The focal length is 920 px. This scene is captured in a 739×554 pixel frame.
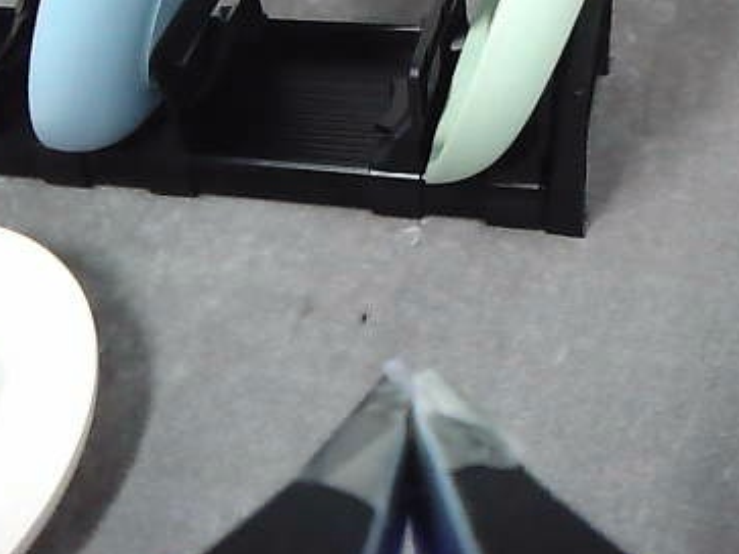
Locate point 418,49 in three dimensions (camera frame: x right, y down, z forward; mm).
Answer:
(19, -91, 361)

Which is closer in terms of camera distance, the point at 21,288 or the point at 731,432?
the point at 731,432

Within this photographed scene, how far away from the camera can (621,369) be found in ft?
1.107

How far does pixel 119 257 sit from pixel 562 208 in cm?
19.6

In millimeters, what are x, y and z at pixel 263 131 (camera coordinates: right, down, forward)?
(-51, -70, 441)

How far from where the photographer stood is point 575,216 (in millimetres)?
372

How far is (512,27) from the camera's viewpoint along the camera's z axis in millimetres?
267

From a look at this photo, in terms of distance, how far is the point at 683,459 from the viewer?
31.2 centimetres

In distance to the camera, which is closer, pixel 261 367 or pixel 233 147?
pixel 261 367

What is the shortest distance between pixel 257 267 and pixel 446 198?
87 millimetres

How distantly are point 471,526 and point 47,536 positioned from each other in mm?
285

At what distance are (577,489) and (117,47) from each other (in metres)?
0.228

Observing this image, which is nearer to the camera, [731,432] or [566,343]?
[731,432]

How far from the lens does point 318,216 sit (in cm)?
41.1

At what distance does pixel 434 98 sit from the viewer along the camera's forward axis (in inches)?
15.76

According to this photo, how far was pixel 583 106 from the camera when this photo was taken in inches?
12.87

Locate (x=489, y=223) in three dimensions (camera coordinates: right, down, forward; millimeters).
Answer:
(51, -23, 390)

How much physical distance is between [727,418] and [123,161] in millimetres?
280

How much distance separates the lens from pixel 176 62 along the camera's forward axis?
39.2cm

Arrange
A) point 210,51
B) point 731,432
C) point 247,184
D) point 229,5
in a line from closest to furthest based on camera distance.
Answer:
point 731,432
point 247,184
point 210,51
point 229,5

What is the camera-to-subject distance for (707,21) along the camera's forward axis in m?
0.450

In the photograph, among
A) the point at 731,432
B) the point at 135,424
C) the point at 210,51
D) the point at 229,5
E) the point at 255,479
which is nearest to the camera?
the point at 731,432

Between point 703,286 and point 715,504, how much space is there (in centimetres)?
8.9
